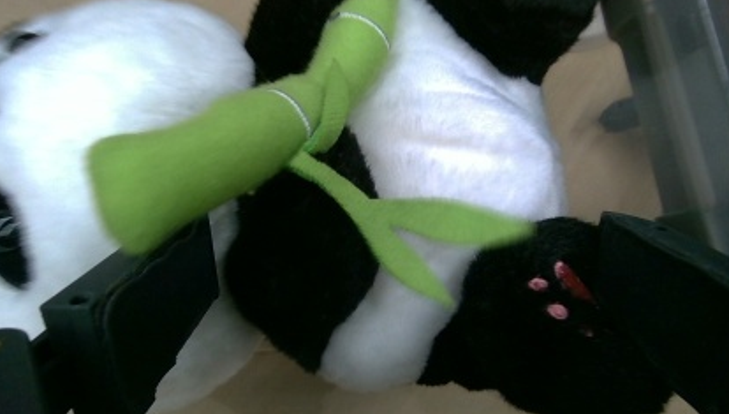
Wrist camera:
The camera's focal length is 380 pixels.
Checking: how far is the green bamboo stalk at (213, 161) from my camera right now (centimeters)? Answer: Close to 6.7 centimeters.
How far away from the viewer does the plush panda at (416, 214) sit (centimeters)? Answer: The plush panda at (416, 214) sits about 9.1 centimeters away.
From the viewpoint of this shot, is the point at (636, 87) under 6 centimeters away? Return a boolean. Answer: false
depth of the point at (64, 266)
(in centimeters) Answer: Estimated at 8.3 centimeters.
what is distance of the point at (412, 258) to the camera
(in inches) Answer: About 3.5 inches from the camera.
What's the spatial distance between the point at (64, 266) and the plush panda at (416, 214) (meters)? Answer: I get 0.079 meters.
